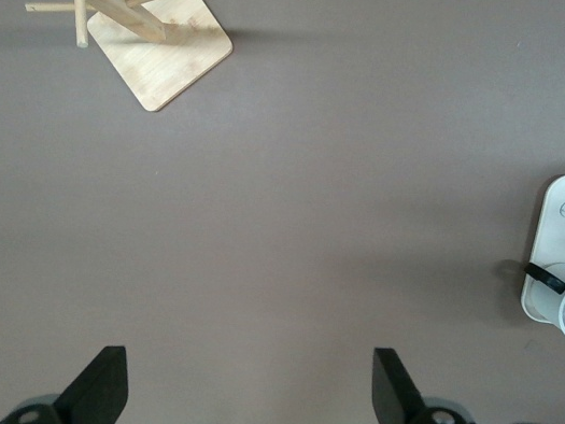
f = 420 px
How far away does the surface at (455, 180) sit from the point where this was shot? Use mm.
Somewhere near 604 mm.
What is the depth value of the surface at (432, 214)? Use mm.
614 mm from the camera.
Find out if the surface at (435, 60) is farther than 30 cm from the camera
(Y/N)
Y
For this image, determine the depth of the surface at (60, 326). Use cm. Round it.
I'd estimate 68 cm.
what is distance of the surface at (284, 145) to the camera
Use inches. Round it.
Estimated at 24 in.
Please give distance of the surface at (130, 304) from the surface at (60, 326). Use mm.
Looks like 131 mm.
